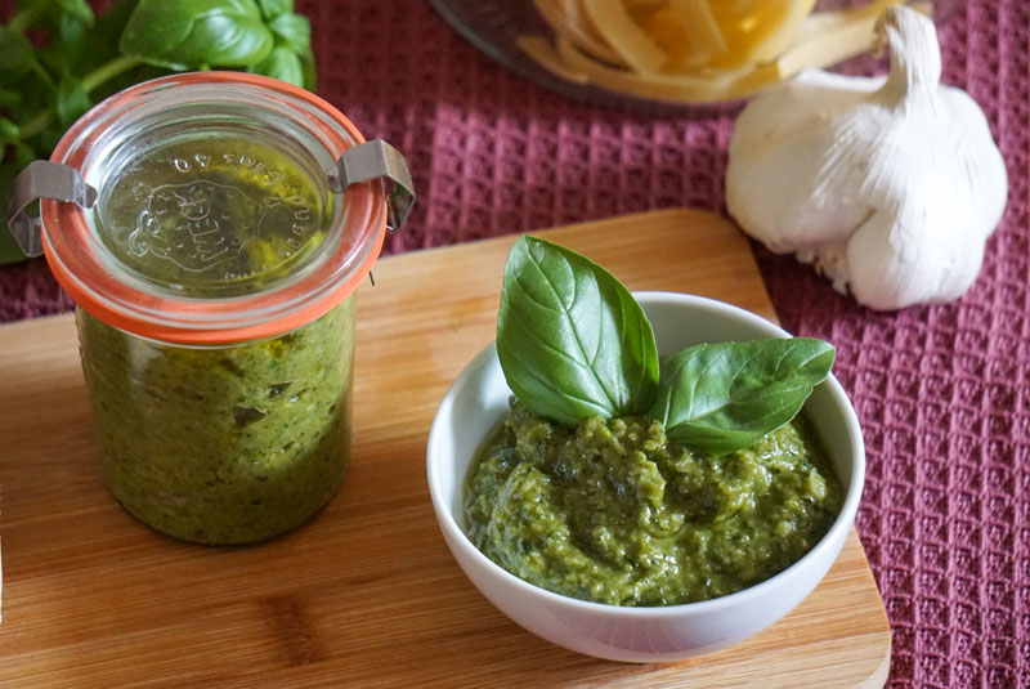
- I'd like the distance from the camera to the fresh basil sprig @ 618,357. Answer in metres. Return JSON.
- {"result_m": 0.404}
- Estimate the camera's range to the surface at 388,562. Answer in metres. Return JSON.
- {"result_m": 0.429}
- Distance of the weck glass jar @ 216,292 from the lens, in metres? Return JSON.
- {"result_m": 0.376}
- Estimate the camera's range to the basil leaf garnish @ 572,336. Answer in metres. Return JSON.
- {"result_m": 0.402}
